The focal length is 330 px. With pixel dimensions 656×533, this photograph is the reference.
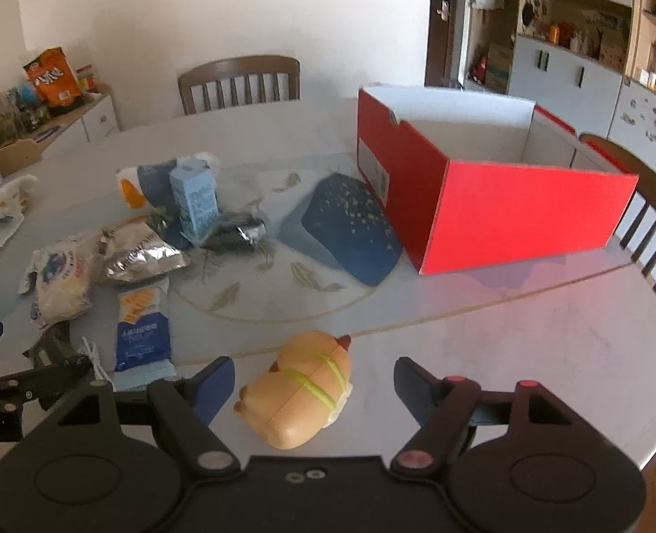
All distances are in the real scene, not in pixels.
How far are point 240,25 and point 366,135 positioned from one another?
103.4 centimetres

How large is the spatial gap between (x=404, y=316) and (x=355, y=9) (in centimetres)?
128.6

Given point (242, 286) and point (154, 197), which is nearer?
point (242, 286)

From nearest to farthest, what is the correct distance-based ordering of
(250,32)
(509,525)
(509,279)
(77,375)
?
(509,525)
(77,375)
(509,279)
(250,32)

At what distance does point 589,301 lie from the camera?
26.0 centimetres

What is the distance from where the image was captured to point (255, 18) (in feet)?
3.21

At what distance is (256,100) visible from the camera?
1192 millimetres

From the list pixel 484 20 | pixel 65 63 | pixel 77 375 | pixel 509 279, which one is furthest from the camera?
pixel 484 20

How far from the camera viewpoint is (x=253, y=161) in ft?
1.45

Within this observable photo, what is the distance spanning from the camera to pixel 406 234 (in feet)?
0.98

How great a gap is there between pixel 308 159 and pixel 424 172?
23.6 cm

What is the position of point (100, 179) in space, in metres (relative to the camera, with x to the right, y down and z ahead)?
(-0.360, -0.144, 0.438)

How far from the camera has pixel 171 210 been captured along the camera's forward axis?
1.129 feet

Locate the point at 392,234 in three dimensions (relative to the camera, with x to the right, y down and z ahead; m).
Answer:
(0.063, -0.032, 0.324)

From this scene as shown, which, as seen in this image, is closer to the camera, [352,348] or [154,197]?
[352,348]

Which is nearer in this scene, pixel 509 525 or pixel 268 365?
pixel 509 525

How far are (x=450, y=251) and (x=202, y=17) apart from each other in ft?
4.07

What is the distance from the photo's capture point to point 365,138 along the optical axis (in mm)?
368

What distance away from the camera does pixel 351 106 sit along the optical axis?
0.63m

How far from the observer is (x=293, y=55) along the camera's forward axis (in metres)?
1.12

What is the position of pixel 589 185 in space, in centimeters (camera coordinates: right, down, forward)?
(24.3, -7.8, 23.7)

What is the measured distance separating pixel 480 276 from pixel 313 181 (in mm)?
222

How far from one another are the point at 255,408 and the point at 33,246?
1.344ft
